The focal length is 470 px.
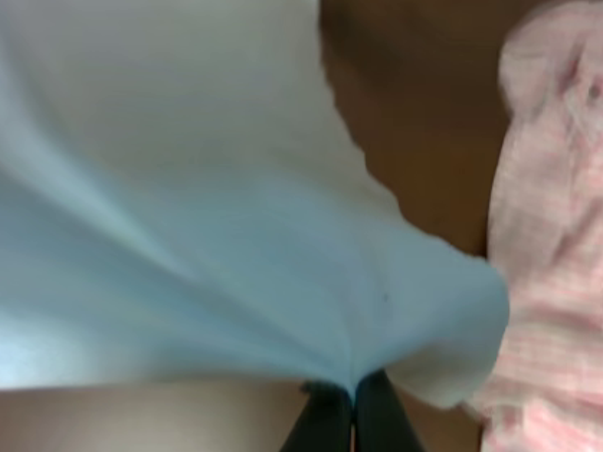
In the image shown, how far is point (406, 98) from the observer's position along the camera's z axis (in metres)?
0.452

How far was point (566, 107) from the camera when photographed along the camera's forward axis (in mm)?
430

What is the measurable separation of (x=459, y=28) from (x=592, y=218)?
236 mm

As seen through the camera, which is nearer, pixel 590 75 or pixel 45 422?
pixel 45 422

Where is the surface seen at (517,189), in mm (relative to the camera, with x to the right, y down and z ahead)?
(214, -36, 440)

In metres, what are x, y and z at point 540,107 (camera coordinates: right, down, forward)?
(0.237, -0.118, 0.438)

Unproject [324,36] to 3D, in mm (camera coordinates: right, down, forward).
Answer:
(23, -184, 452)

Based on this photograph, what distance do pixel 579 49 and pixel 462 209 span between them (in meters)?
0.215

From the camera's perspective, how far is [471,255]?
1.446 feet

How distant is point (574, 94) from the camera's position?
0.428 m

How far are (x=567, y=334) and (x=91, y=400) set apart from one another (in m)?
0.432

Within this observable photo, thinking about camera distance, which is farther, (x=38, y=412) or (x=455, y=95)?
(x=455, y=95)

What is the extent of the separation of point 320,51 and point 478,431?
39.5 cm

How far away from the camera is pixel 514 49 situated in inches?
18.07

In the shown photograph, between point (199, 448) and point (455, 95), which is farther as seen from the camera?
point (455, 95)

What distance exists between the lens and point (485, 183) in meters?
0.449

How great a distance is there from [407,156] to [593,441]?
32.5 centimetres

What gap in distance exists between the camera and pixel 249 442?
41.7 cm

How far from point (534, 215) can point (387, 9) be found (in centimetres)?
25.1

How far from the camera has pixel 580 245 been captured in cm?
43.3

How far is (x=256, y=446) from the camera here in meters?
0.417
